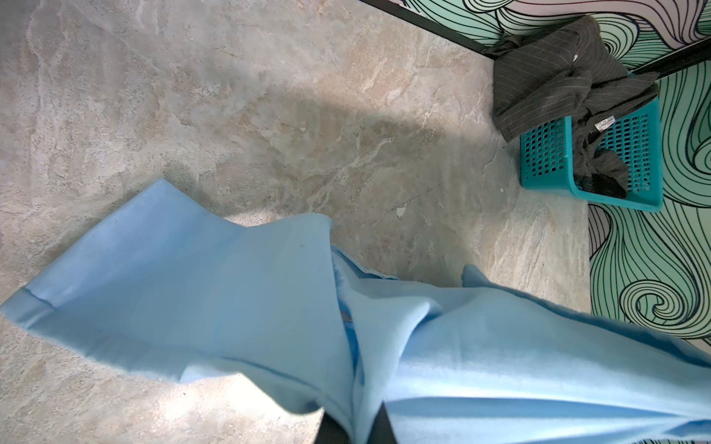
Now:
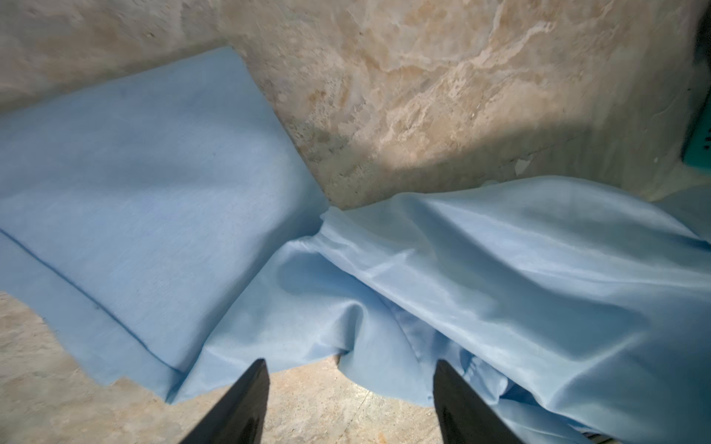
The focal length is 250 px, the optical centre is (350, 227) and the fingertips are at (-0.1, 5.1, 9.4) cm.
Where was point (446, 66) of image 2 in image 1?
[335, 170]
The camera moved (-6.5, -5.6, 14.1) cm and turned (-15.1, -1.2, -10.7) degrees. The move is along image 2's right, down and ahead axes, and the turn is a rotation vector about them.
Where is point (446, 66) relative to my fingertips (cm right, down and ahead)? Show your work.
Same point in image 1: (335, 170)
Lens distortion: small
Corrected for the turn = (335, 170) rotated by (15.1, 1.2, 10.7) degrees = (358, 93)
Parallax in x = 358 - 446 = -88 px
Pixels from centre = 358 - 350 = 8 px
Depth = (focal length × move right - pixels from centre × move ahead) / parallax = (250 × (-6.5) - 8 × 14.1) / (-88) = (-1625 - 112.8) / (-88) = -1737.8 / (-88) = 19.7 cm
Right of the camera ≈ 7.6 cm
Down from the camera ≈ -11.9 cm
Offset = (right, down, depth) - fingertips = (7.6, -11.9, 19.7) - (-0.1, 5.1, 9.4) = (7.7, -17.0, 10.3) cm
Would the fingertips close on that exact spot? no
